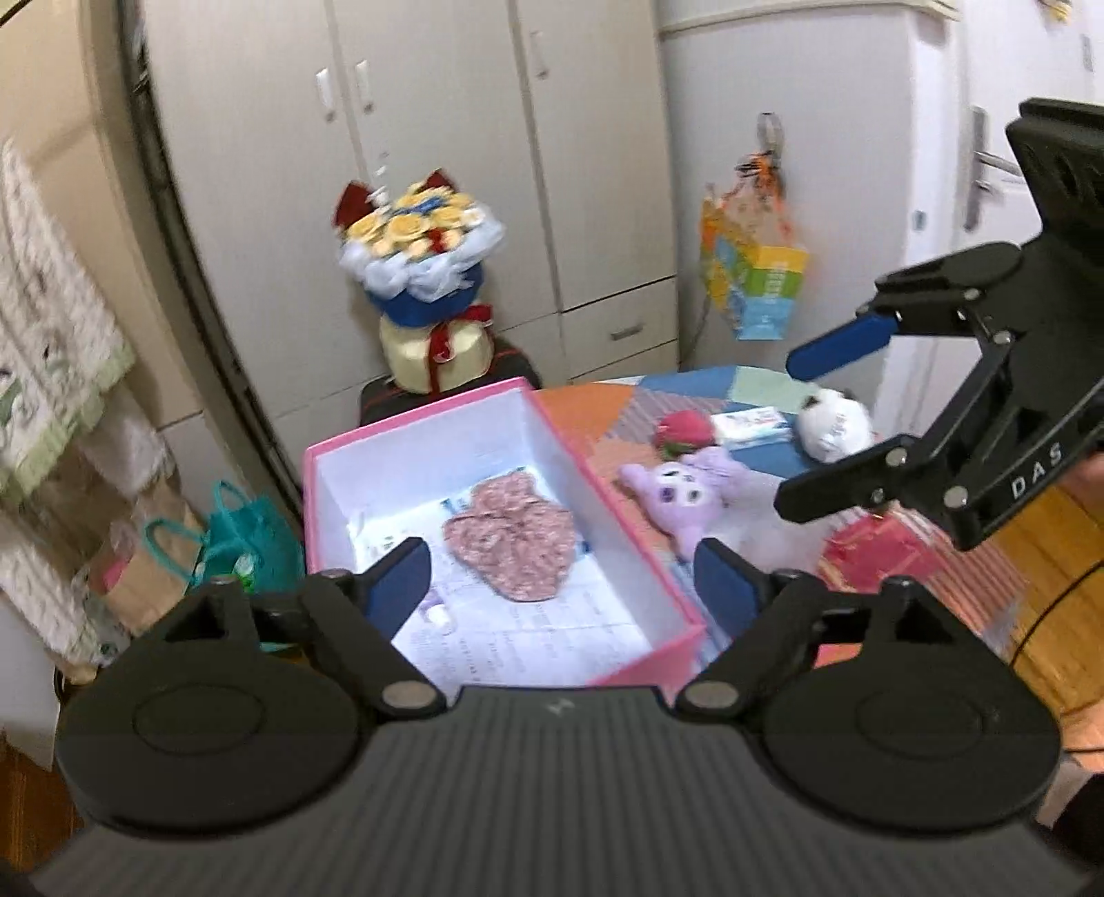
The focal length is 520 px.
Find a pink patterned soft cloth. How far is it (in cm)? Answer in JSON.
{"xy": [510, 542], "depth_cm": 37.4}
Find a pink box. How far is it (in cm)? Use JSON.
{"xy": [624, 524], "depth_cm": 32.1}
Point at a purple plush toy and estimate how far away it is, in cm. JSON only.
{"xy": [682, 490], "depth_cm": 43.0}
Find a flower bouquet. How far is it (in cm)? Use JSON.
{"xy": [421, 275], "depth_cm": 71.9}
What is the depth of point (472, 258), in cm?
76.4
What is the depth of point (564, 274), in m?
1.15
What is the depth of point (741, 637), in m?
0.07
